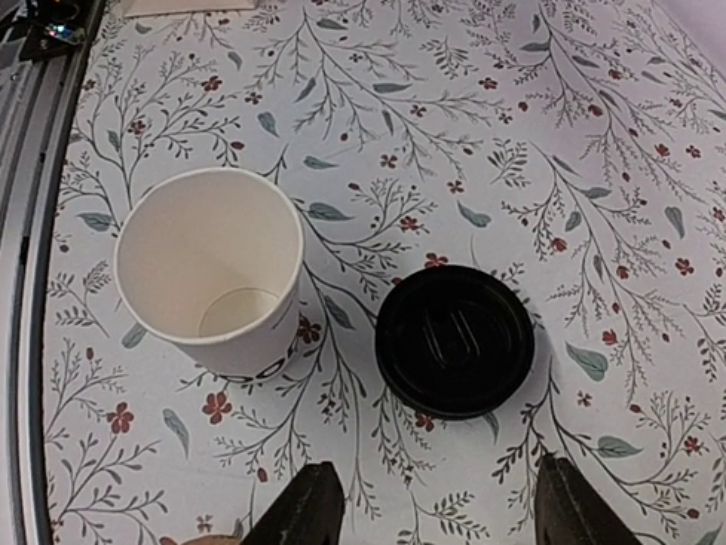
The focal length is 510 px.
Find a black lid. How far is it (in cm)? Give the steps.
Pixel: (453, 331)
Edge pixels: (376, 342), (533, 342)
Size in the image = 533 - 376 = 157 px
Real size: about 8.9 cm
Distance = focal length * real size / size in the image = 510 * 8.9 / 157 = 28.9 cm
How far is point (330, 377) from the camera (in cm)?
28.6
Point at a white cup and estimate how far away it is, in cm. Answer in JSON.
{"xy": [210, 247], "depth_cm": 26.0}
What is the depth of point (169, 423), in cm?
25.4
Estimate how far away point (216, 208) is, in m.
0.238
